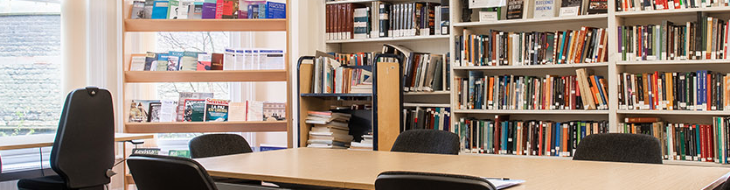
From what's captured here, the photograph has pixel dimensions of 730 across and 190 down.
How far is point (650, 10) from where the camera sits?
462cm

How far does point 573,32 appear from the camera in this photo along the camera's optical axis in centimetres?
495

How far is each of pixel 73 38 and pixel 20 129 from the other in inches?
25.9

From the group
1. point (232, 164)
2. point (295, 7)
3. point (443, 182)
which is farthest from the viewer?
point (295, 7)

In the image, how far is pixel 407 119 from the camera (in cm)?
569

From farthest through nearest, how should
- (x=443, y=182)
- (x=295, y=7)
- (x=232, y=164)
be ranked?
(x=295, y=7) → (x=232, y=164) → (x=443, y=182)

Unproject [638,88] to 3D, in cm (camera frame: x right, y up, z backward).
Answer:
(165, 4, -472)

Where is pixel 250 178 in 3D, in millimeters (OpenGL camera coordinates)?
(-439, -319, -3022)

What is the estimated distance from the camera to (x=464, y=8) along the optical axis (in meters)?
5.41

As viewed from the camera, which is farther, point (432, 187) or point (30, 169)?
point (30, 169)

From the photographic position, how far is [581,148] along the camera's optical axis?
3758 mm

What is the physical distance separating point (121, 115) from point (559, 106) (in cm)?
286

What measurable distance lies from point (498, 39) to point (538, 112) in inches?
21.7

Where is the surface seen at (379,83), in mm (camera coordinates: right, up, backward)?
(98, 74, -5121)

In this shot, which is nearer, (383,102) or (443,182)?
(443,182)

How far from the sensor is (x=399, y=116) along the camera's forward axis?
17.4ft

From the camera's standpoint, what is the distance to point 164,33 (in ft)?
18.9

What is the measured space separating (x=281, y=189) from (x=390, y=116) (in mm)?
2349

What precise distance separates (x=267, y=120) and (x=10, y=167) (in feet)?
5.37

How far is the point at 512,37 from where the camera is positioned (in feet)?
17.1

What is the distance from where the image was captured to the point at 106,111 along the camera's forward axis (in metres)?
4.05

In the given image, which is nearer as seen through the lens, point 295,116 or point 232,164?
point 232,164

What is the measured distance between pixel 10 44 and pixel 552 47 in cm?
341
